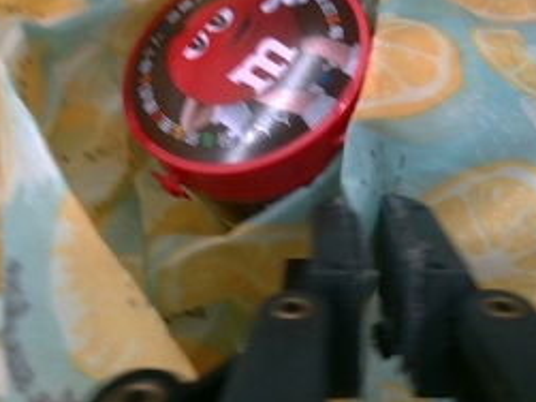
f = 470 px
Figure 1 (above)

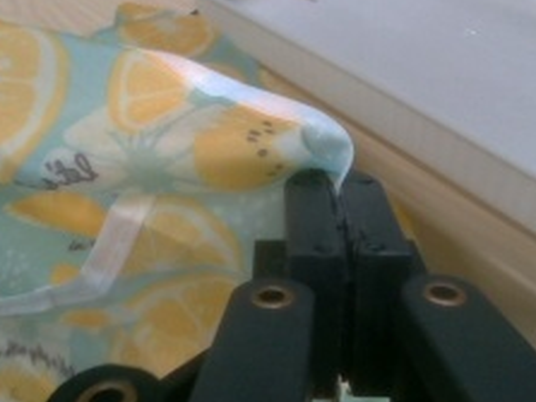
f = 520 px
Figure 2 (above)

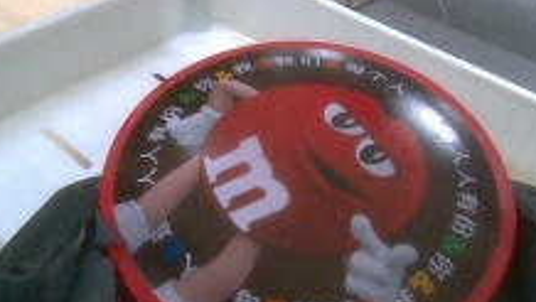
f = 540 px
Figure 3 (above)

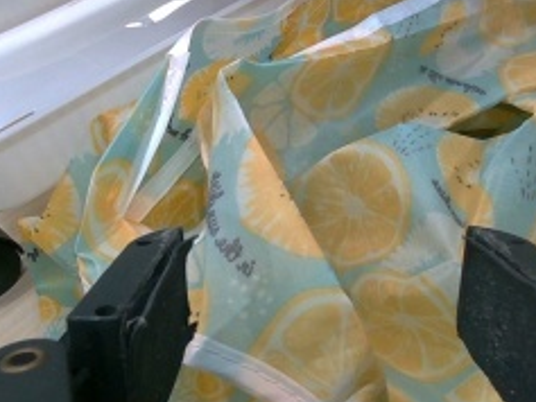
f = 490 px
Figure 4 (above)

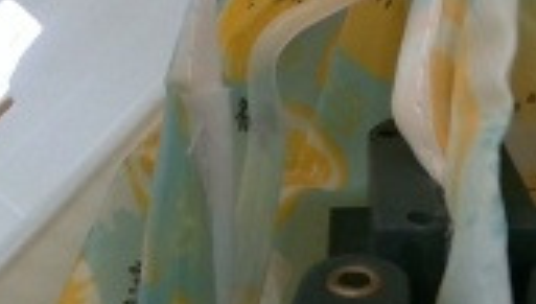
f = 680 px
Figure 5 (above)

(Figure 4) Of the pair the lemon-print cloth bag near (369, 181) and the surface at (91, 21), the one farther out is the surface at (91, 21).
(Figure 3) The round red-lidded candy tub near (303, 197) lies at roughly 83 mm from the camera.
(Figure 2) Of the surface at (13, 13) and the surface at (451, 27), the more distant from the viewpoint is the surface at (13, 13).
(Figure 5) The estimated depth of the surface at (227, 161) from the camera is 112 mm.
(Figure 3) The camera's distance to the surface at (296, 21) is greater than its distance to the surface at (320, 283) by 201 mm.
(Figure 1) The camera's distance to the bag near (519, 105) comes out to 104 mm.
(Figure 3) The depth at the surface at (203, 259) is 76 mm.
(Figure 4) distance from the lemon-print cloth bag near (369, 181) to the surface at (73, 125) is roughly 129 mm
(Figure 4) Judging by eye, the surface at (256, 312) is 100 mm from the camera.
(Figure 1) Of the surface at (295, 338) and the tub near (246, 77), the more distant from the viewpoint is the tub near (246, 77).
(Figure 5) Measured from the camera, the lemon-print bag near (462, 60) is 79 mm away.
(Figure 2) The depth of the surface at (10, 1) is 493 mm.
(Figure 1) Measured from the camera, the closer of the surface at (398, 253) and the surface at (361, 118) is the surface at (398, 253).
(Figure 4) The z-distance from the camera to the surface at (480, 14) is 206 mm.
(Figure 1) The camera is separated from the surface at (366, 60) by 107 mm.
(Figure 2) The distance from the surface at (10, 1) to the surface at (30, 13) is 40 mm.
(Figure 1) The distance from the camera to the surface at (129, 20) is 145 mm.
